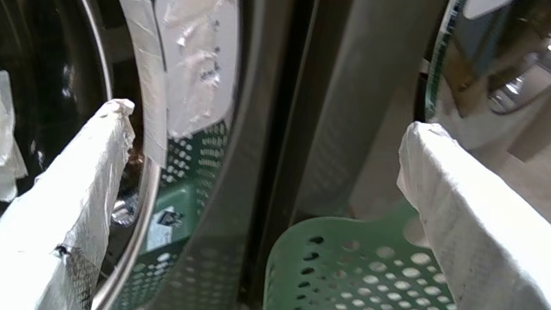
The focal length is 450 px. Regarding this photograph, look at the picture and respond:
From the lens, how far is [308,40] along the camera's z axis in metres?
0.318

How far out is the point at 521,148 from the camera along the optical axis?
1.139 meters

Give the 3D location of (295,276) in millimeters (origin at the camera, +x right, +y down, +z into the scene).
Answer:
(21, 138, 518)

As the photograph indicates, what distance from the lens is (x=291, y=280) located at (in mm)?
523

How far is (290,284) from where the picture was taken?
0.527 meters

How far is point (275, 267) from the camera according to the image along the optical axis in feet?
1.630

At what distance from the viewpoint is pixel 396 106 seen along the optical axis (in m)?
0.396

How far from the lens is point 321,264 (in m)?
0.514

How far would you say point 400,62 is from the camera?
35.3 centimetres

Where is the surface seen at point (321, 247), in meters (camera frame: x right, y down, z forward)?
(0.049, 0.100, 0.497)

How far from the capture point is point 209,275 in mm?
425
